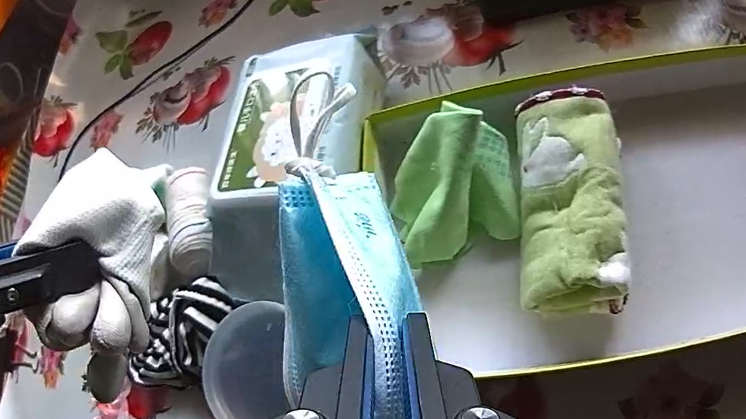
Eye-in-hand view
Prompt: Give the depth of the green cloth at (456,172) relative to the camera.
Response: 22.9 centimetres.

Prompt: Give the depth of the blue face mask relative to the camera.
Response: 12.4 centimetres.

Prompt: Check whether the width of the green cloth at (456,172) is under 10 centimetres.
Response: Yes.

